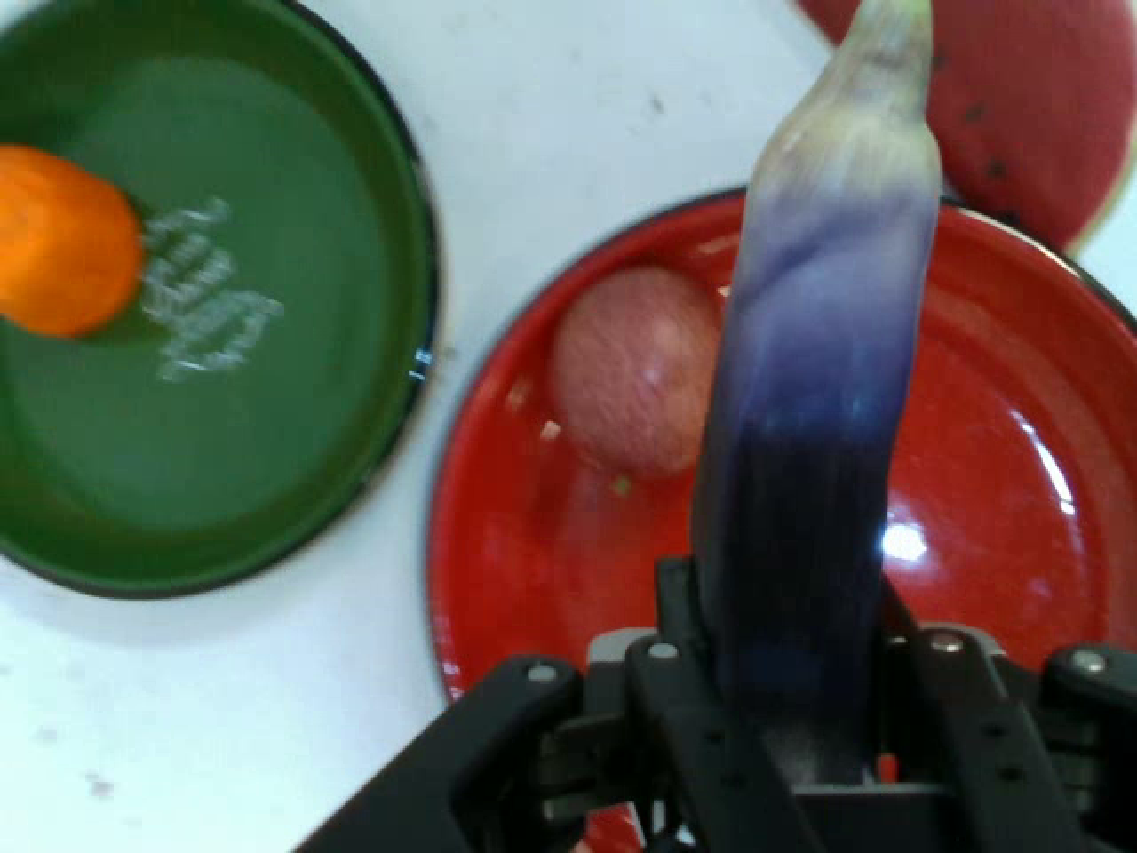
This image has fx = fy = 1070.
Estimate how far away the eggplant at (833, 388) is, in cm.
14.1
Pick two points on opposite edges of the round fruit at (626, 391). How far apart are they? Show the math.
Physical size ≈ 7.0 cm
Edge pixels: (613, 469), (648, 266)
Apparent size = √((648 − 613)² + (469 − 266)²) = 206 px
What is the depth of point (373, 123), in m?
0.38
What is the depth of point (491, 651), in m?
0.37
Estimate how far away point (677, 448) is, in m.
0.34
